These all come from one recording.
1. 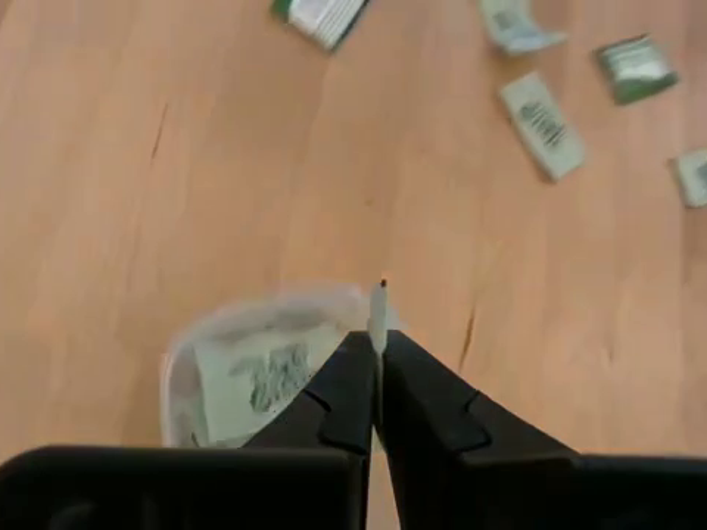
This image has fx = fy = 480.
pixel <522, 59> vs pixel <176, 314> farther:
pixel <522, 59>
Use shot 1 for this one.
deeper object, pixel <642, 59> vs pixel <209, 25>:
pixel <642, 59>
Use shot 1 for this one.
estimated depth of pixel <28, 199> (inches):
7.0
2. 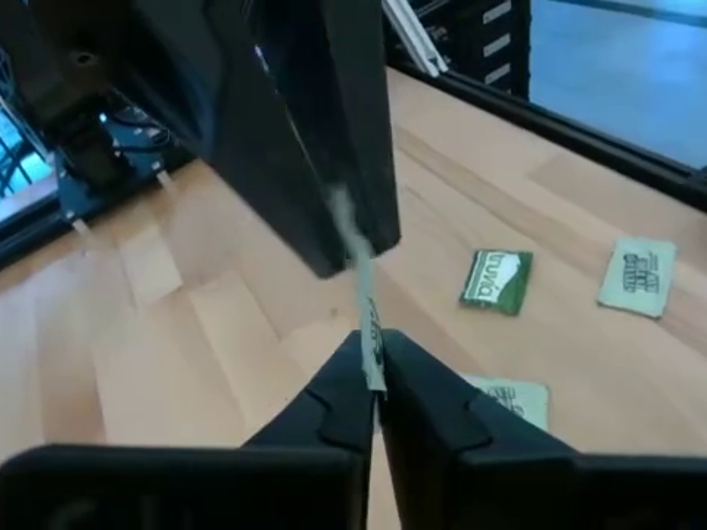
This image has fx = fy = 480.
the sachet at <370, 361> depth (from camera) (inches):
3.4
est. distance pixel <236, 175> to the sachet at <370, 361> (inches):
1.7
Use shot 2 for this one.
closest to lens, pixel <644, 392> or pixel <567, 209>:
pixel <644, 392>
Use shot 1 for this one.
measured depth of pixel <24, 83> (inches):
7.3
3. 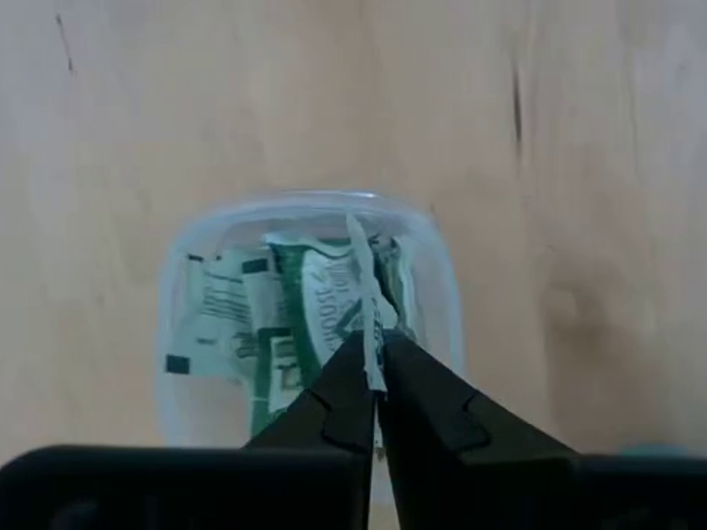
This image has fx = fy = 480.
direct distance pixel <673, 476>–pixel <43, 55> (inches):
8.4
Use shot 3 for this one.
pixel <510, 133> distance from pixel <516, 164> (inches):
0.5
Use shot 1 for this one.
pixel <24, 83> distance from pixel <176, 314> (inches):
4.5
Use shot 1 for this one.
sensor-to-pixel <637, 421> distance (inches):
10.3
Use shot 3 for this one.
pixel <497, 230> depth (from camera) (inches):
7.2
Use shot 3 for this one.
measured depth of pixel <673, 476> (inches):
1.4
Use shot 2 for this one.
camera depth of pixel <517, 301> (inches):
12.5
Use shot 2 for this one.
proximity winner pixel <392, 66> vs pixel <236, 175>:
pixel <236, 175>
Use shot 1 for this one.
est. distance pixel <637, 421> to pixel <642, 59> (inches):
8.8
